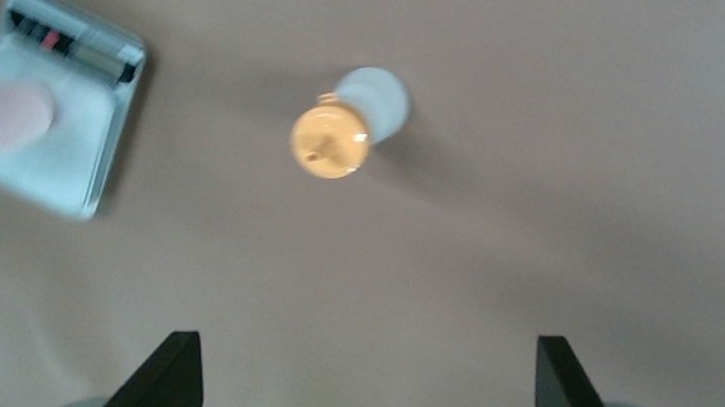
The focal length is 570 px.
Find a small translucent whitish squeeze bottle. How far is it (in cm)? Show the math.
Position in the image: (366, 108)
Endpoints: (325, 94), (372, 145)
Size in the image = √((372 - 325)² + (145 - 94)²) = 69 px
Actual size ≈ 5.1 cm
Distance from the camera = focal length · actual size / size in the image = 570 · 5.1 / 69 = 42.1 cm
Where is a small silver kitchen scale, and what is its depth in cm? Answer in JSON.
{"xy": [55, 44], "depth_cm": 55.7}
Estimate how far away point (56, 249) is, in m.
0.640
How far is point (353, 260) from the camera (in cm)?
59.7
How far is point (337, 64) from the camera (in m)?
0.550
